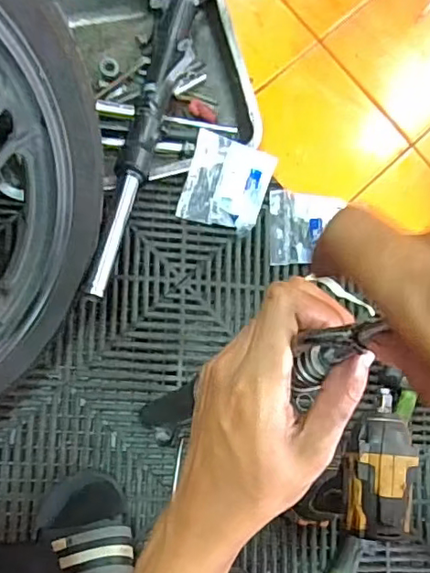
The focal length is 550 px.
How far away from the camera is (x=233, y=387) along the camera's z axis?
0.252m

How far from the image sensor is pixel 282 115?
2.787 ft

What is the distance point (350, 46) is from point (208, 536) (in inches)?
32.19

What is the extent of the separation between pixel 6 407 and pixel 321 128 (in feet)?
1.894

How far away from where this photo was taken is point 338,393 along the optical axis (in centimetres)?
25.6

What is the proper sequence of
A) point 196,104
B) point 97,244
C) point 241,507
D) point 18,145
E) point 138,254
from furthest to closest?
point 196,104
point 138,254
point 97,244
point 18,145
point 241,507

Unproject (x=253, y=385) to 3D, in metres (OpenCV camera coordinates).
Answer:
(0.017, 0.046, 0.245)

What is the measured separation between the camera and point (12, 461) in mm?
637

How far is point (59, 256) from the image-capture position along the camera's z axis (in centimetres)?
62.9

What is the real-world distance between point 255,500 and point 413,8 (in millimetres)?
890

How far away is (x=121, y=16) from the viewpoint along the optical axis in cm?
84.1

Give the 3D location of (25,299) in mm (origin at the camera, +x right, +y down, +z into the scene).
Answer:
(-207, 21, 619)

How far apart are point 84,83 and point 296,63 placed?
1.316ft

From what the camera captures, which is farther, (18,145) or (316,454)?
(18,145)

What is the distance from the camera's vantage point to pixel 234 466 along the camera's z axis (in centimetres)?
25.4

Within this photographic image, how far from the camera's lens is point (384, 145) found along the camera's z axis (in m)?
0.870

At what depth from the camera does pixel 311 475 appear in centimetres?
26.3

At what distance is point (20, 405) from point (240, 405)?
1.611 feet

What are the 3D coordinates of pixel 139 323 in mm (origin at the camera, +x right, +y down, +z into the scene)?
(-97, 54, 719)

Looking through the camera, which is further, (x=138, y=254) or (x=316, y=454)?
(x=138, y=254)

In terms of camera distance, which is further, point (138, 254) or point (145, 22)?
point (145, 22)

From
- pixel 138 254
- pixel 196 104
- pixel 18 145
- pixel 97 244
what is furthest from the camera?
pixel 196 104

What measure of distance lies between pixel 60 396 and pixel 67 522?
0.155 meters
